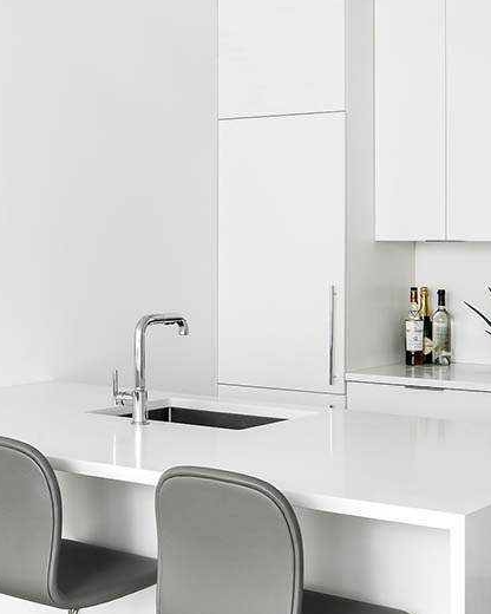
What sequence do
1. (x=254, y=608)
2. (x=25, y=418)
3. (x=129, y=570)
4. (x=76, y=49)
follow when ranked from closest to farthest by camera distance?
(x=254, y=608) < (x=129, y=570) < (x=25, y=418) < (x=76, y=49)

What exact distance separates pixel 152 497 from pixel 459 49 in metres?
2.62

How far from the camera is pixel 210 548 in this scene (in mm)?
2518

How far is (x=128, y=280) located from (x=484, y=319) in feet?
5.28

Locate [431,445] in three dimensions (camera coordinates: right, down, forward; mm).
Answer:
(476, 356, 3160)

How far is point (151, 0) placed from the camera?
5.04 meters

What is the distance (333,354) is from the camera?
5.14m

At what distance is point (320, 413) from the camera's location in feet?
12.4

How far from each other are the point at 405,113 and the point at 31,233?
1.68 meters

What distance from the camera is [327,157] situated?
5.15 m

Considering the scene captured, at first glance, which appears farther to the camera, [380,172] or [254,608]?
[380,172]

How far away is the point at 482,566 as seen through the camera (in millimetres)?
2424

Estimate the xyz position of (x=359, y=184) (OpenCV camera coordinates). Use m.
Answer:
(0.47, -0.51, 5.21)

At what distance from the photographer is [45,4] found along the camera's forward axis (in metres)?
4.57

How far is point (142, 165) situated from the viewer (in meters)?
5.03

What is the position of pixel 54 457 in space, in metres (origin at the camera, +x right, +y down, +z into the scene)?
(-0.47, 0.37, 3.04)

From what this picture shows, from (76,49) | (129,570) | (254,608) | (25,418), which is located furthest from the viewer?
(76,49)

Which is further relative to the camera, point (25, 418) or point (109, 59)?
point (109, 59)

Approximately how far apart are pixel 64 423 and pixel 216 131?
2.20 meters

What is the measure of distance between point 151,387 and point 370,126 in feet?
4.71

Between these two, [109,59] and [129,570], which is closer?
[129,570]

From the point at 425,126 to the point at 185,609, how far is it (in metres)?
3.06

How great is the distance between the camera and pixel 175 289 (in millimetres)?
5202
